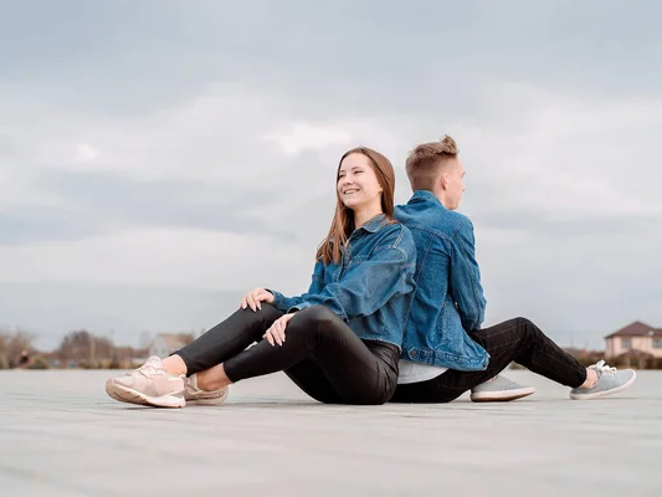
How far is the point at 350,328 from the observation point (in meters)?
4.51

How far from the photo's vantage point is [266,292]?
4.61 metres

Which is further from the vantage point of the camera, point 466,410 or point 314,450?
point 466,410

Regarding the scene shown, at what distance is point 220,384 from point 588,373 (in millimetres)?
2255

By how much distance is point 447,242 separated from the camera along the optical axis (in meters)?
4.83

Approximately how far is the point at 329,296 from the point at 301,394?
125 inches

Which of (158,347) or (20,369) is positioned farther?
(158,347)

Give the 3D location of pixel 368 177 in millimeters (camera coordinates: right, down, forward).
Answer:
(185, -355, 4755)

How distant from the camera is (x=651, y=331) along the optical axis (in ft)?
154

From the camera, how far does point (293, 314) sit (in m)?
4.36

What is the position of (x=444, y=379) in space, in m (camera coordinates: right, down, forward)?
(0.58, 0.67, 4.87)

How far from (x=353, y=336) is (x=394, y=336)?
0.35m

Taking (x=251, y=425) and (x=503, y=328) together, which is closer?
(x=251, y=425)

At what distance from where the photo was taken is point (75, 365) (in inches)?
796

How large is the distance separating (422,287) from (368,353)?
0.60 metres

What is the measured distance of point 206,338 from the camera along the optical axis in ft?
14.7

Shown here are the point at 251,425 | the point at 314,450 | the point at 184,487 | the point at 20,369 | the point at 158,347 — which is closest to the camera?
the point at 184,487

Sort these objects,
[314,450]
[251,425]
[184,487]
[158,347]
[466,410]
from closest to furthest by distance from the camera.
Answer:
[184,487]
[314,450]
[251,425]
[466,410]
[158,347]

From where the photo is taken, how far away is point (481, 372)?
16.4ft

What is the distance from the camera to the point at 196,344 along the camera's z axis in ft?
14.7

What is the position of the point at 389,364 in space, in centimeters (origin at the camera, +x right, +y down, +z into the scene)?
(28, 56, 458)

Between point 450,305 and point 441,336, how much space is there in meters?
0.19

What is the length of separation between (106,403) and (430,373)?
188 cm
